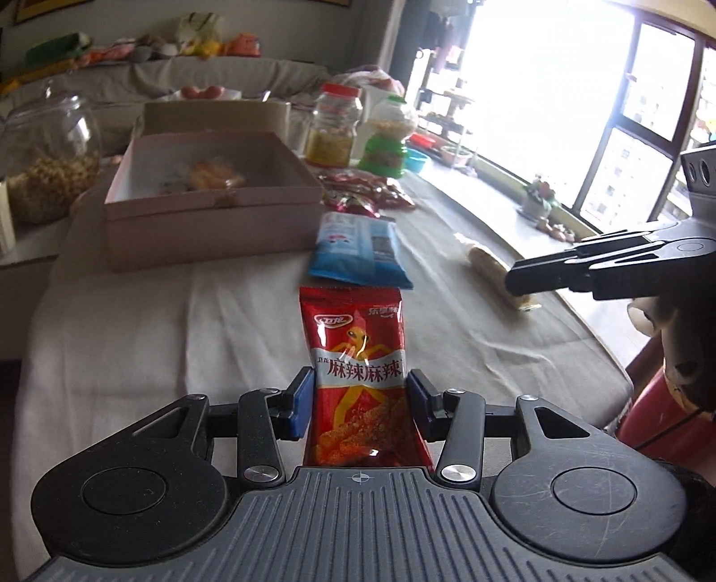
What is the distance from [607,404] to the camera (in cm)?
23.9

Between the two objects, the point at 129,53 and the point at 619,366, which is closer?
the point at 619,366

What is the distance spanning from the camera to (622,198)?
2051mm

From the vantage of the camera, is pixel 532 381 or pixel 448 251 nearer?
pixel 532 381

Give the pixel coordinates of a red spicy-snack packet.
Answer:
[358, 340]

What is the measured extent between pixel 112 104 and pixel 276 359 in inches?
84.35

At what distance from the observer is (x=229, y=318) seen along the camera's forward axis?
0.232 m

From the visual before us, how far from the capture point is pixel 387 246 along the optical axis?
339mm

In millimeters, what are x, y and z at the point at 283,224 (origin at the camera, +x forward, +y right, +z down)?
(295, -69, -64)

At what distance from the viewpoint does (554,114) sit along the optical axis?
2.338m

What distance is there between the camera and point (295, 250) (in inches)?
12.63

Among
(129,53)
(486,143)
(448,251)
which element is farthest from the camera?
(486,143)

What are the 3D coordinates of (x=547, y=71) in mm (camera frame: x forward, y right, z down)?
(2209, 1726, -2051)

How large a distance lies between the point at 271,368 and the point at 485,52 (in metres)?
3.693

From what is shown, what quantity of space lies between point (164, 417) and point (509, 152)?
3517 mm

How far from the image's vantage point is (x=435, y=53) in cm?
255.5

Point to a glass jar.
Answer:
(49,157)

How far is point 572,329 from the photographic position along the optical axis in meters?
0.325

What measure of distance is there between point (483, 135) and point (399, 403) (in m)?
3.648
